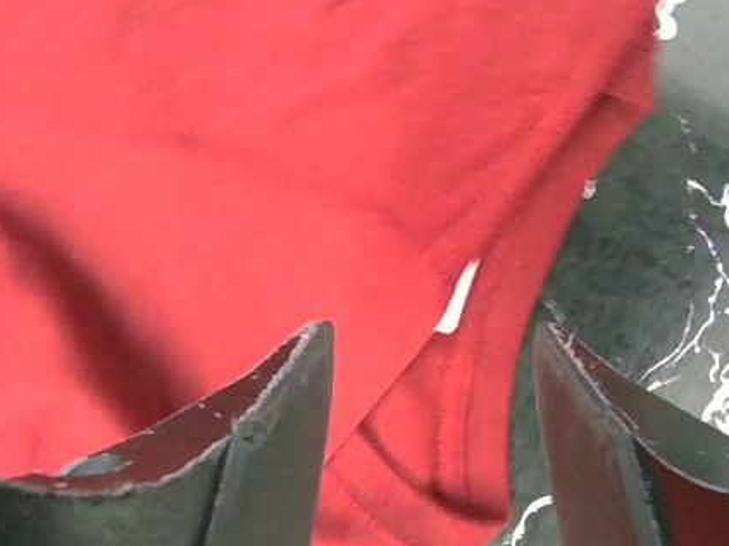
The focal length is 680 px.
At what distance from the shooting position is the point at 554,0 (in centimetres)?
21.0

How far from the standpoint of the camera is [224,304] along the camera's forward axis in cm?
25.8

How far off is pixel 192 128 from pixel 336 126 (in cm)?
5.2

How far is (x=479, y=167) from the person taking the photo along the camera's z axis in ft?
0.767

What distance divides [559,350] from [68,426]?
0.198 metres

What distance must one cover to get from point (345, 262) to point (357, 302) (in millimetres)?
15

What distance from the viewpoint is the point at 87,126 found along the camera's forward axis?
25.6cm

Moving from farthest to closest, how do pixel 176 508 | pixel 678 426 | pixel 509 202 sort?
pixel 509 202
pixel 678 426
pixel 176 508

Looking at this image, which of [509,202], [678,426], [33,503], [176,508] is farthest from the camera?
[509,202]

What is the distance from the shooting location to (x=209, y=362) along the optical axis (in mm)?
263

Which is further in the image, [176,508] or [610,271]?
[610,271]

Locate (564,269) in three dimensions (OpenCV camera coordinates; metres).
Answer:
(0.072, -0.001, 0.237)

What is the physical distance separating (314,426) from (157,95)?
0.545 feet

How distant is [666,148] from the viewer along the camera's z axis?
22.5cm

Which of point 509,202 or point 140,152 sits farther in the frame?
point 140,152

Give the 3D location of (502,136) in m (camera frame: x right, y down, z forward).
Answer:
(0.048, -0.047, 0.228)

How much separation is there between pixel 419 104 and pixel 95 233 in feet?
0.420

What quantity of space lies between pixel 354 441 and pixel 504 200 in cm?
10.5

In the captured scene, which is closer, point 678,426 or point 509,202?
point 678,426

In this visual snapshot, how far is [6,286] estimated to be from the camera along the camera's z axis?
0.268m

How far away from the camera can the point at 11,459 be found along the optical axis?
272 mm

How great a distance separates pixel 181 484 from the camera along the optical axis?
70 mm

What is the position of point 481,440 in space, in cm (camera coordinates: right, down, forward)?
(4.3, 6.1, 24.6)
